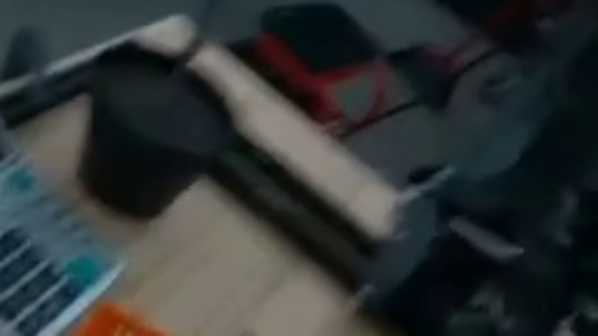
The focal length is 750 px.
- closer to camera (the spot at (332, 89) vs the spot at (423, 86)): The spot at (332, 89)
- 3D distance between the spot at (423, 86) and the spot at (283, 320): 251 cm
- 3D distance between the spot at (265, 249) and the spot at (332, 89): 155 cm
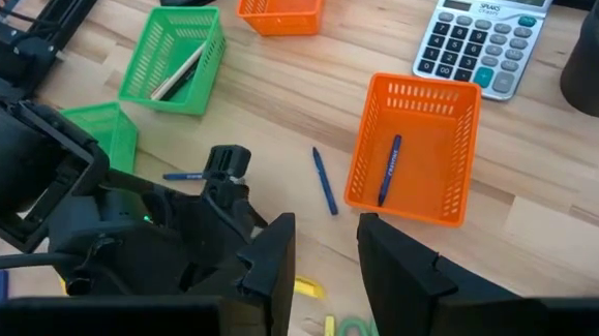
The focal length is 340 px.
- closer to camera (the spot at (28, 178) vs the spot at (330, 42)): The spot at (28, 178)
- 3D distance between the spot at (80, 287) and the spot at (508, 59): 46 cm
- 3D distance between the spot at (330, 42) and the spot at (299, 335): 38 cm
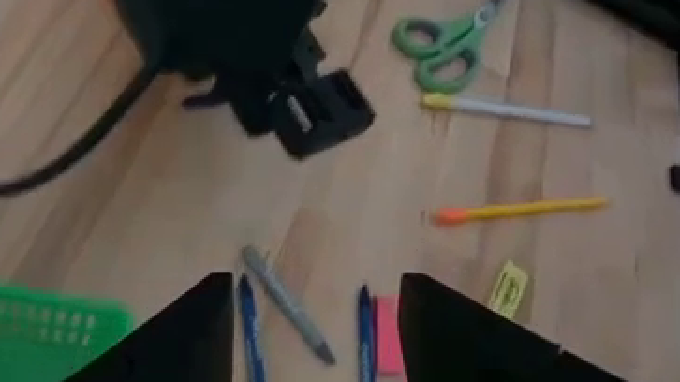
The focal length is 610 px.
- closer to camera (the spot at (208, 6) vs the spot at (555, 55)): The spot at (208, 6)
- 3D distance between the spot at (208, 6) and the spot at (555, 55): 46 cm
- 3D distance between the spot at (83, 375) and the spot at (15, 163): 32 cm
